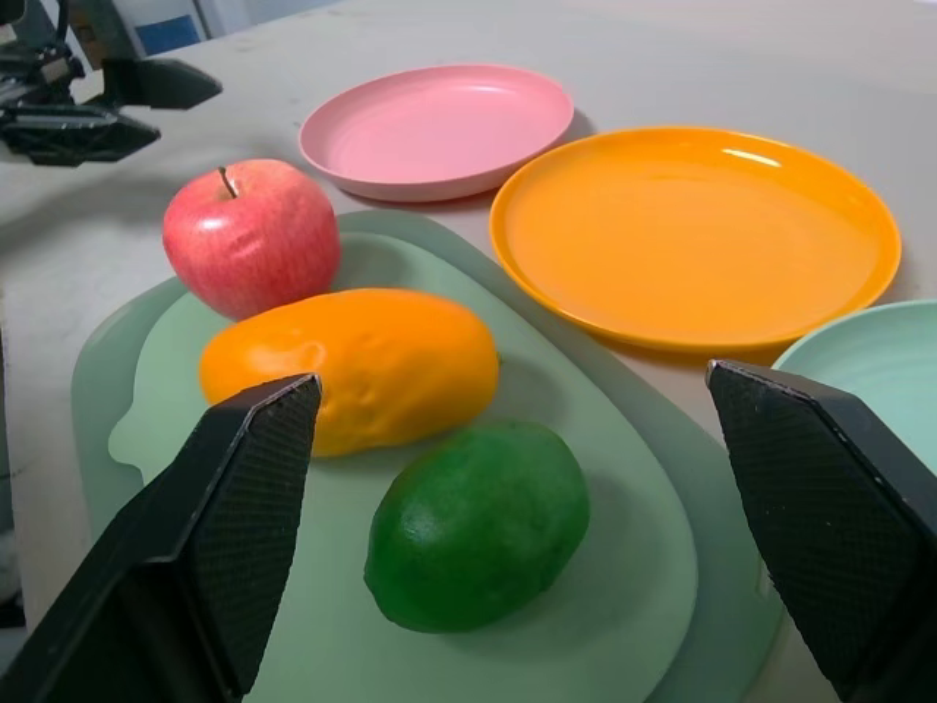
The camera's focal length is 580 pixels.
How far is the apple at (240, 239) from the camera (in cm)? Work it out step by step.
True span ≈ 7.3 cm
Edge pixels: (171, 263), (332, 209)
Span in pixels = √((332 − 171)² + (263 − 209)²) = 170 px
Depth = focal length × true span / span in pixels = 580 × 7.3 / 170 = 24.9 cm
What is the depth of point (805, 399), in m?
0.08
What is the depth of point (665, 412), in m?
0.22
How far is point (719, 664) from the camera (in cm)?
15.7
